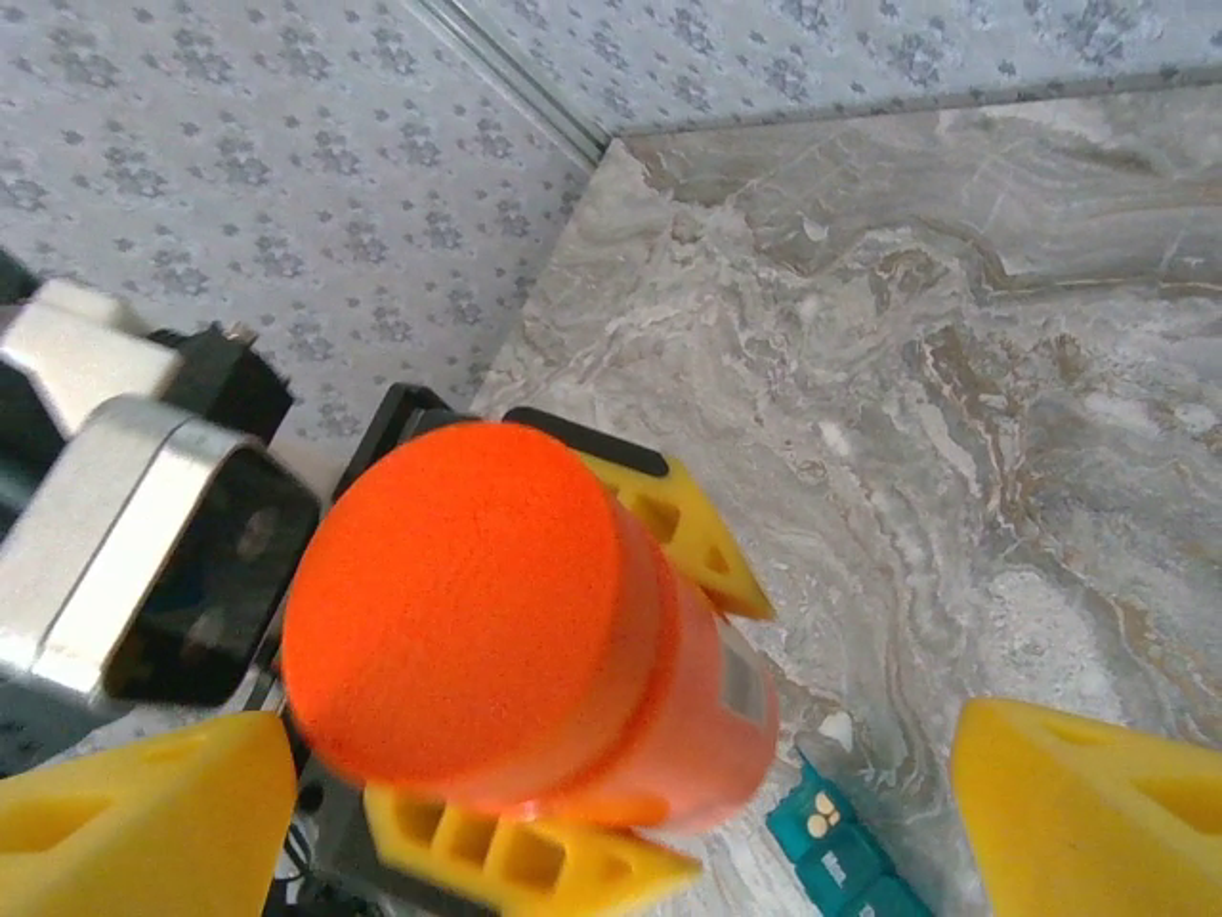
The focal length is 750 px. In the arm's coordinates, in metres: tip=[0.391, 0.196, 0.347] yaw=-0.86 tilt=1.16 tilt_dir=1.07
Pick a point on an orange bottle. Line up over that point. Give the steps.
Orange bottle: at (503, 650)
Going straight down, the gripper lands at: (622, 741)
Gap right in the picture ≈ -0.004 m
Gap up in the picture ≈ 0.007 m
Picture right, in the arm's axes = (cos(yaw), sin(yaw)) = (cos(-0.86), sin(-0.86)) = (0.652, -0.758)
Picture up, in the arm's axes = (-sin(yaw), cos(yaw)) = (0.758, 0.652)
Move = gap right × picture right + gap up × picture up = -0.004 × (0.652, -0.758) + 0.007 × (0.758, 0.652) = (0.003, 0.008) m
Target = tip + move = (0.391, 0.196) + (0.003, 0.008) = (0.394, 0.204) m
Distance to move = √(0.003² + 0.008²) = 0.009 m
Lined up before the move (within 0.02 m)? 0.009 < 0.02, so yes
